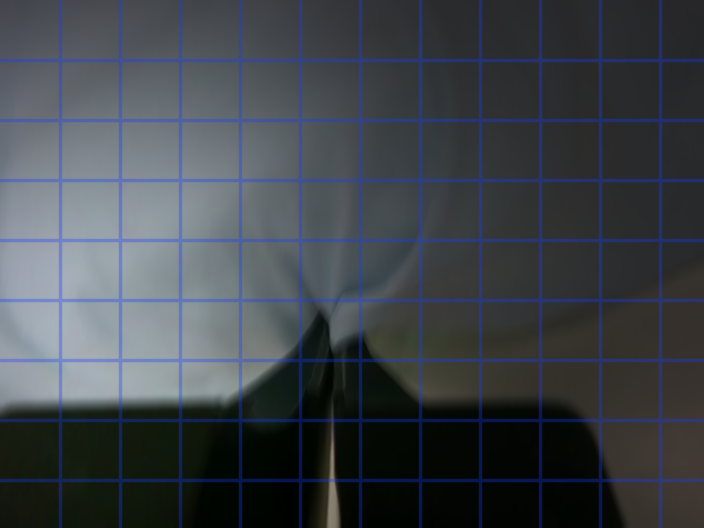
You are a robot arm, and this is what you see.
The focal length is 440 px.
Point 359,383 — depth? Approx. 86 mm.
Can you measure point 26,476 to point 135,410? Approx. 8 mm.
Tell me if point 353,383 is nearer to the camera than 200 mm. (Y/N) Y.
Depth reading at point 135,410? Approx. 33 mm.
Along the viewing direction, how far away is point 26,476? Approx. 30 mm.
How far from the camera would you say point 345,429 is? Approx. 32 mm.
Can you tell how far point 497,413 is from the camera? Approx. 32 mm.
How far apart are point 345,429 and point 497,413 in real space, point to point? Approx. 12 mm.
